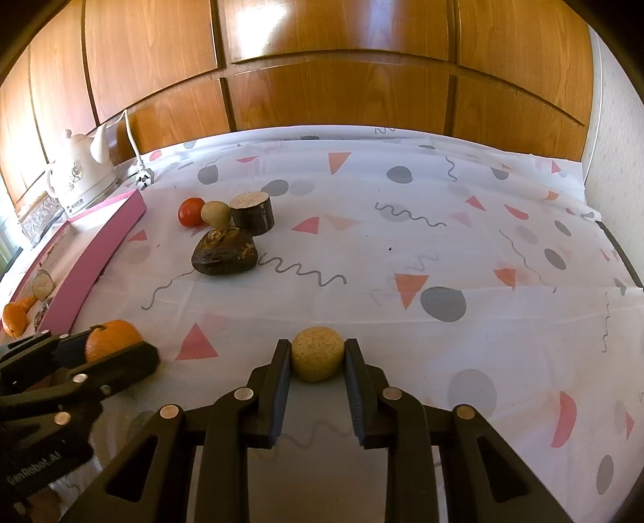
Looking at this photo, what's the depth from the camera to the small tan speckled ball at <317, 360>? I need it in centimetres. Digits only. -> 10.4
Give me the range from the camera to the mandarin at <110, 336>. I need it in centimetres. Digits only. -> 9.3
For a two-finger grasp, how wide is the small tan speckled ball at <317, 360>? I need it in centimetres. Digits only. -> 2.4
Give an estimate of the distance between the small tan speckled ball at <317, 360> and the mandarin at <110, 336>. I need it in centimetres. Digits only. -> 10.8
